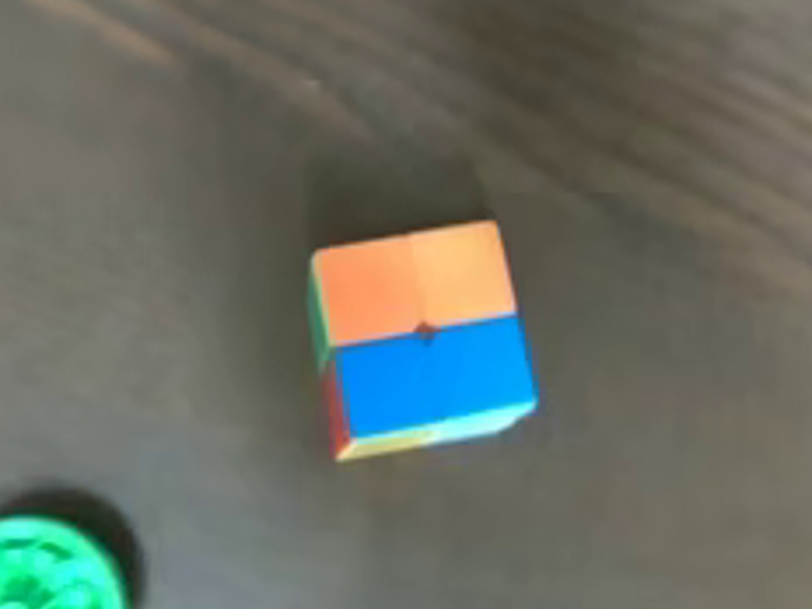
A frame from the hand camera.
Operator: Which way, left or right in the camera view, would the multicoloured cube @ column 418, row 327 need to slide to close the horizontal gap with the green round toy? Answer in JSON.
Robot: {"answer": "left"}
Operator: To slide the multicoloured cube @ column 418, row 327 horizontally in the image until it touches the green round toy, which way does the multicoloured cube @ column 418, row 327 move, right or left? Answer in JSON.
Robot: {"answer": "left"}
